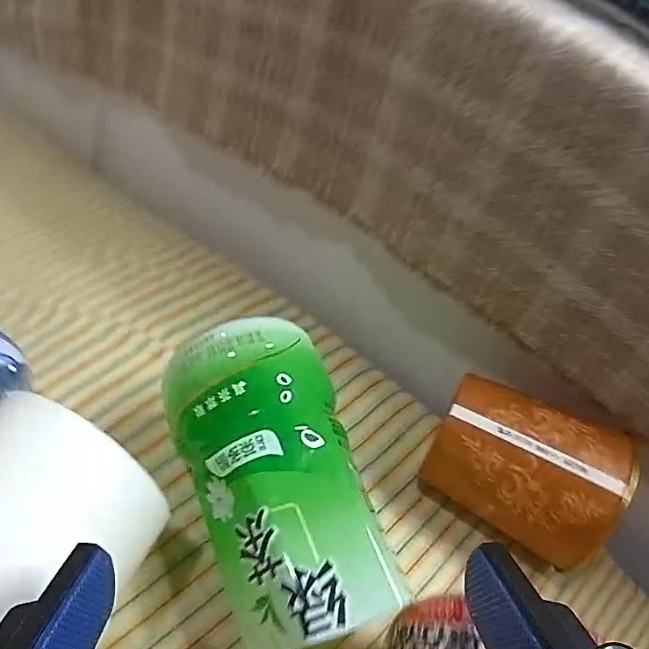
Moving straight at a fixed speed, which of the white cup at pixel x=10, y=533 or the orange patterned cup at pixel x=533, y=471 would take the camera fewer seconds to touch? the white cup
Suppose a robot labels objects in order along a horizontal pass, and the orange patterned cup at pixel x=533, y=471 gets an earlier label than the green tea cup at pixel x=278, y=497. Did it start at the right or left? right
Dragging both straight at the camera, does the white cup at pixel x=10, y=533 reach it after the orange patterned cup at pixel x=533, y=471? no
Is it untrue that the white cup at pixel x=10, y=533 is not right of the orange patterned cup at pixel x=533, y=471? no
